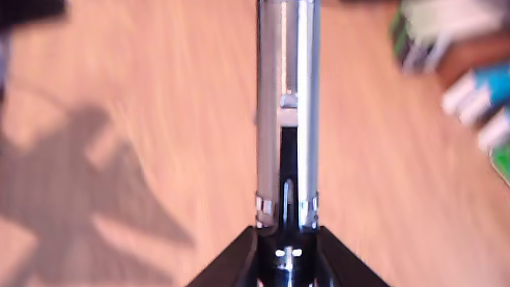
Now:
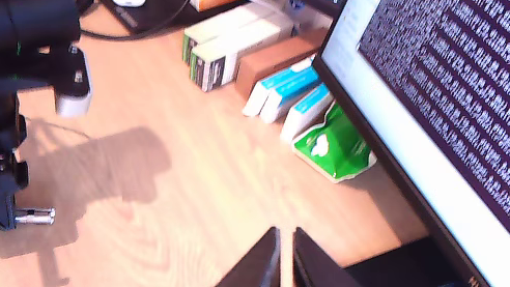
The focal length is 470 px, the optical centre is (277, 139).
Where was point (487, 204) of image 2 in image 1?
out of view
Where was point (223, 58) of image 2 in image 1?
[433, 42]
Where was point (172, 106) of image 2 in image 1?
[369, 82]
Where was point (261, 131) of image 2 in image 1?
[457, 129]
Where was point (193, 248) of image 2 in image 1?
[368, 232]
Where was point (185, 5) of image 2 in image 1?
out of view
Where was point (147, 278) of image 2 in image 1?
hidden
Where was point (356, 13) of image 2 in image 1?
out of view
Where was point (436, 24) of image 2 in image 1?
out of view
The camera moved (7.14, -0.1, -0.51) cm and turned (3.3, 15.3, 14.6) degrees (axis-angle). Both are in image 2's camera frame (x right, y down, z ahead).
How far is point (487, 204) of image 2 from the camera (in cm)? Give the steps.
Match in image 1: out of view, so can't triangulate
Estimated depth ≈ 34.6 cm
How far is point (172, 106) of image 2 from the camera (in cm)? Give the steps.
Match in image 1: (369, 82)
Lens distortion: small
Without the rotation = (369, 82) rotated by (-3.3, -15.3, -14.6) degrees = (230, 105)
Parallax in x = 230 − 172 = 58 px
Pixels from centre = 230 − 277 = -47 px
Depth = (focal length × move right − pixels from centre × move ahead) ÷ parallax = (470 × 7.14 − (-47) × (-0.51)) ÷ 58 = (3355.8 − 23.97) ÷ 58 = 3331.83 ÷ 58 = 57.4 cm
